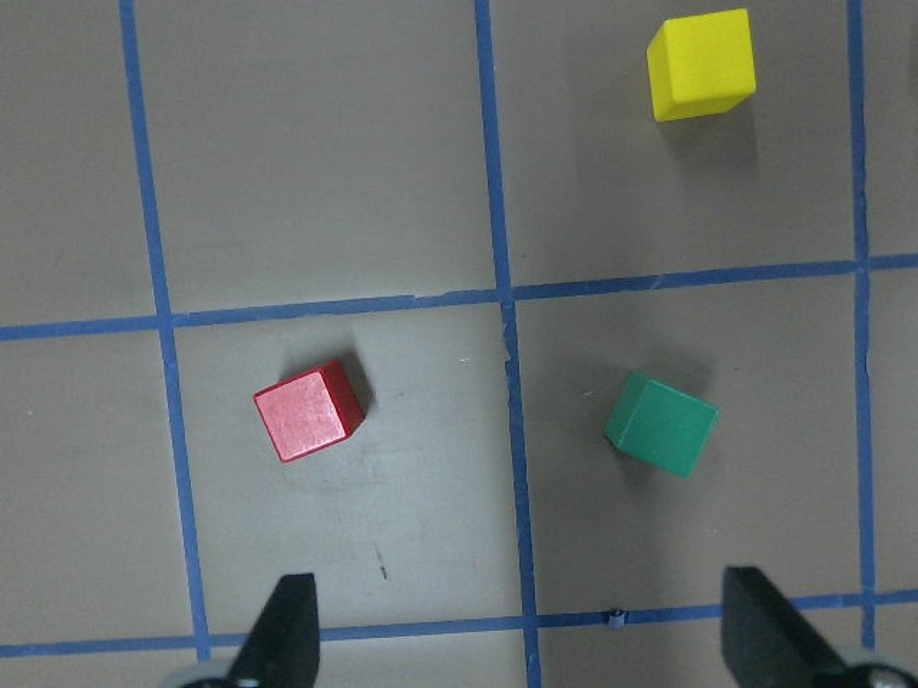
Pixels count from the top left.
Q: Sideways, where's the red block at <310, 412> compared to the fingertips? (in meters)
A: About 0.110 m to the left, I think.
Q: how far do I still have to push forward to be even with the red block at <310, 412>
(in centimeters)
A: Something like 25.5 cm.
